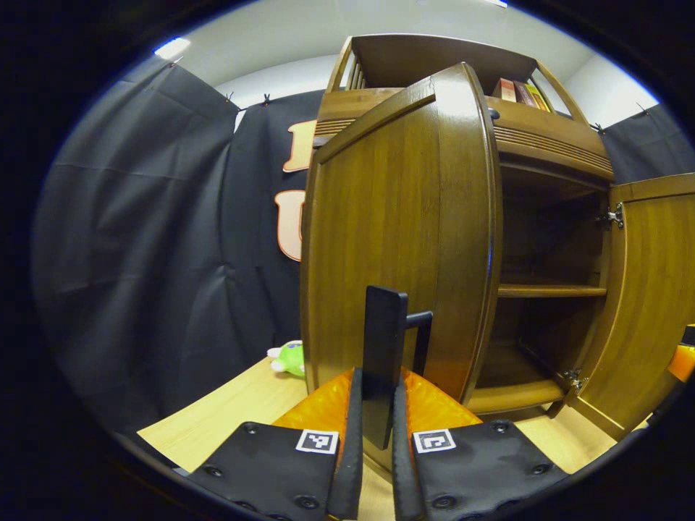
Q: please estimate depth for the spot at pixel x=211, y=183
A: About 0.864 metres from the camera.
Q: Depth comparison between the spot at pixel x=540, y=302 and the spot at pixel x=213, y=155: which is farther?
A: The spot at pixel x=213, y=155, by depth.
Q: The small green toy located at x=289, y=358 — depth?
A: Its depth is about 0.595 metres.
